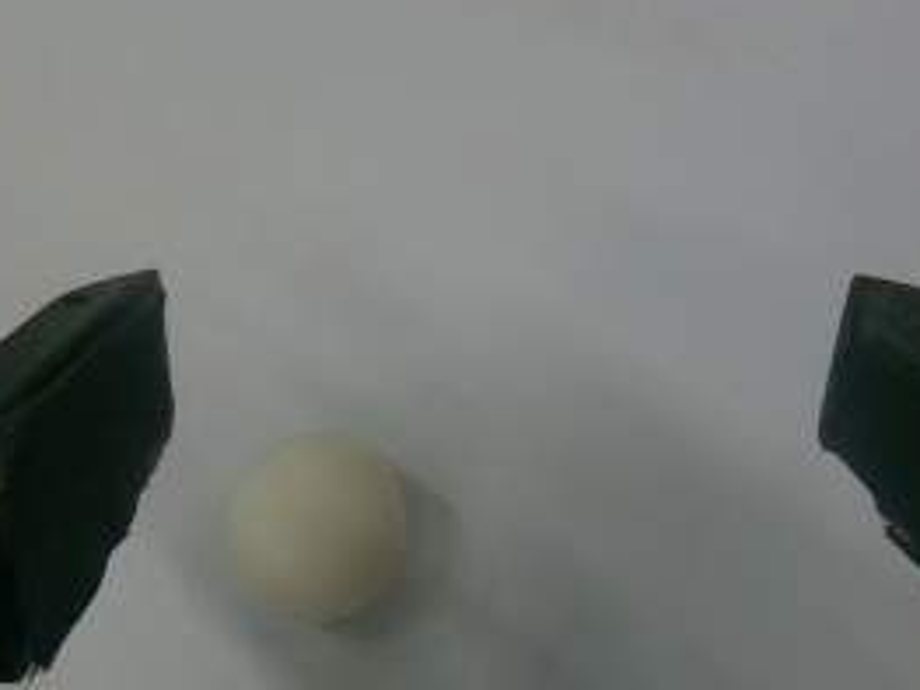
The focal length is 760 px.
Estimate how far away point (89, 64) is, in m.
0.29
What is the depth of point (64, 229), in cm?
24.5
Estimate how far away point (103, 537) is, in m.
0.07
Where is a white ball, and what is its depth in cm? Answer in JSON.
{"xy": [320, 499], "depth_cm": 16.2}
